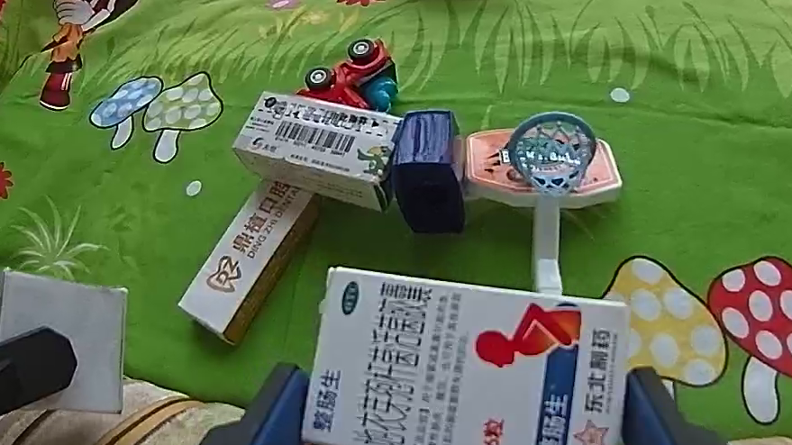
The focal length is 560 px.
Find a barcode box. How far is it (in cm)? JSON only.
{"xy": [334, 150], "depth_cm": 22.4}
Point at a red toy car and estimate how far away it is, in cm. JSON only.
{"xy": [365, 81], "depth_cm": 26.1}
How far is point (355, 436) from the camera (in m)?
0.106
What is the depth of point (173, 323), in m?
0.232
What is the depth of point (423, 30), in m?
0.318
